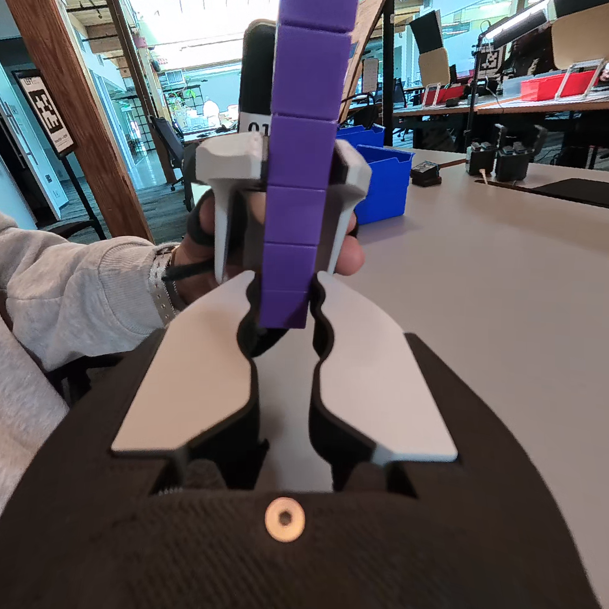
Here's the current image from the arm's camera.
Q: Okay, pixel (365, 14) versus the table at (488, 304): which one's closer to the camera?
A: The table at (488, 304)
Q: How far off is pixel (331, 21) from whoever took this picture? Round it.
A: 3 in
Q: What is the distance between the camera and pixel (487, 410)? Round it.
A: 3 in
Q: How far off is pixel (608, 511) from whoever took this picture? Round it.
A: 7 in
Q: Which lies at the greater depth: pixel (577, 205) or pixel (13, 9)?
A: Pixel (13, 9)
